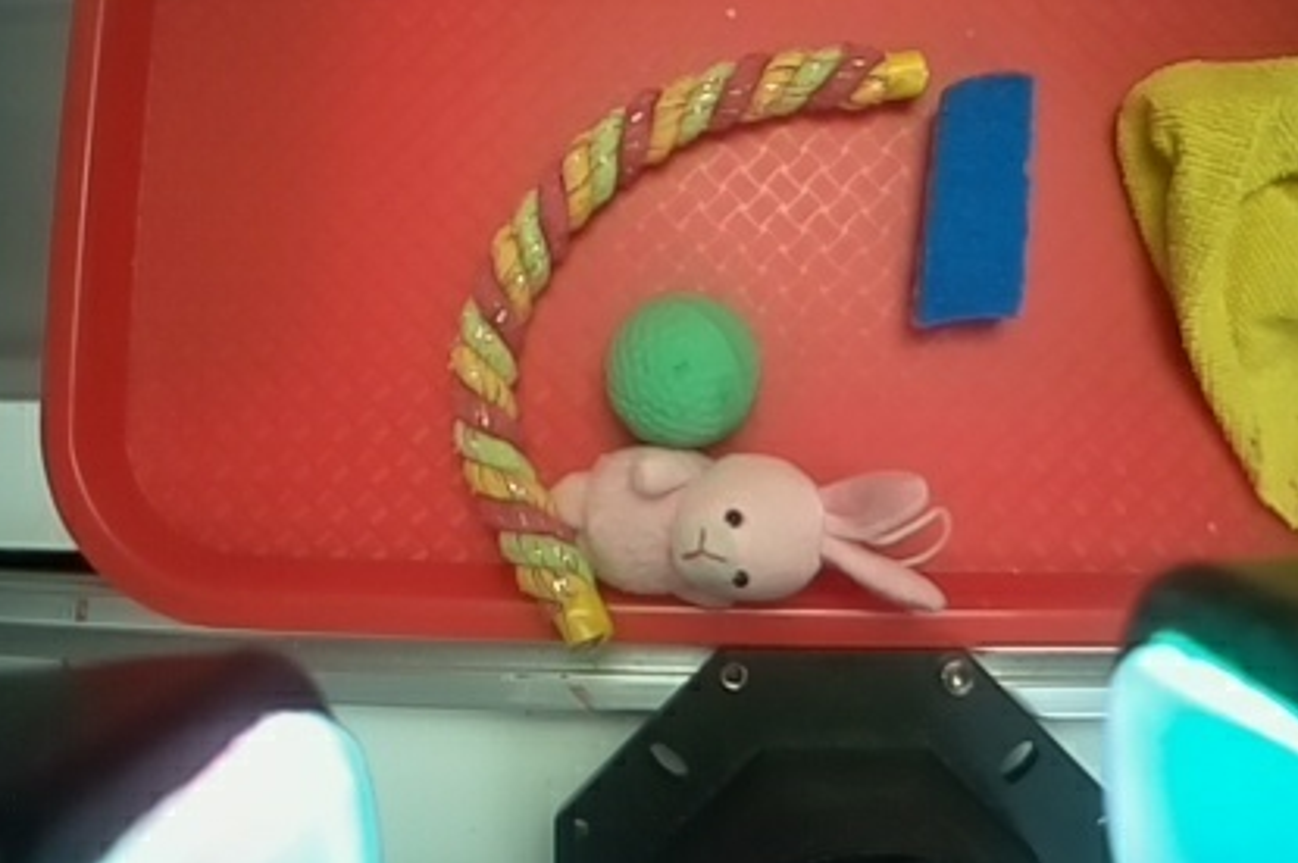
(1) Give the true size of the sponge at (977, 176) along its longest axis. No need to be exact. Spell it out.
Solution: Seven centimetres.
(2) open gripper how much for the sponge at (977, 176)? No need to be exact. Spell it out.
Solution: Three centimetres.
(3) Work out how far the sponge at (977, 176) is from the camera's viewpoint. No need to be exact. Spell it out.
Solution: Twenty-eight centimetres.
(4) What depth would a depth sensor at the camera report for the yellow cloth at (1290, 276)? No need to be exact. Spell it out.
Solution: Twenty-eight centimetres.
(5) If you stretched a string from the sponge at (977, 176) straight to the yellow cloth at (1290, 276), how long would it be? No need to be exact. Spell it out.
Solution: Nine centimetres.
